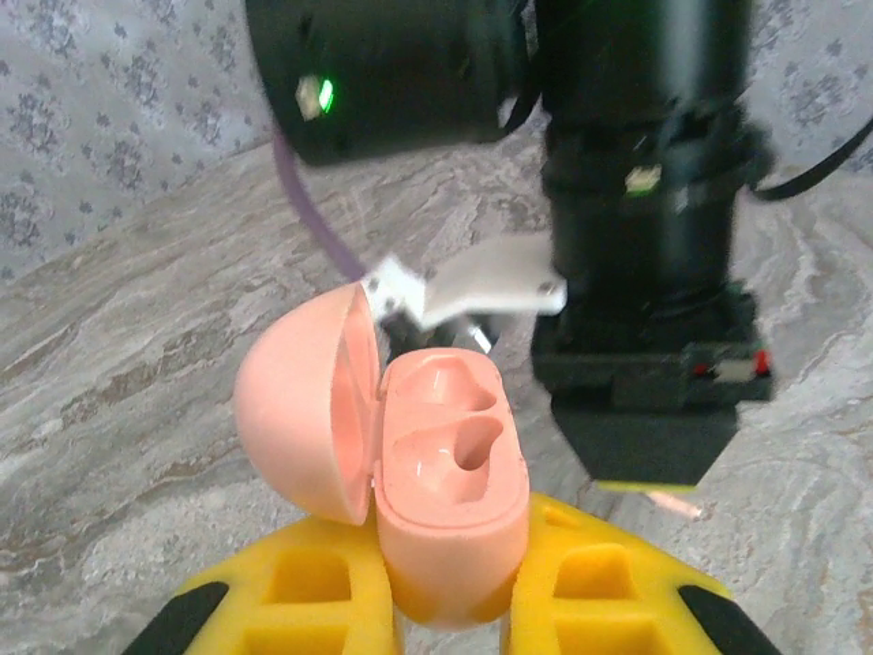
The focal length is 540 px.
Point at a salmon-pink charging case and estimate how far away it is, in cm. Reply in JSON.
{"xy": [426, 440], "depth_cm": 7.6}
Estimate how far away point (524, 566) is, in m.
0.065
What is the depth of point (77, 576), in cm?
25.1
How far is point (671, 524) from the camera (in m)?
0.244
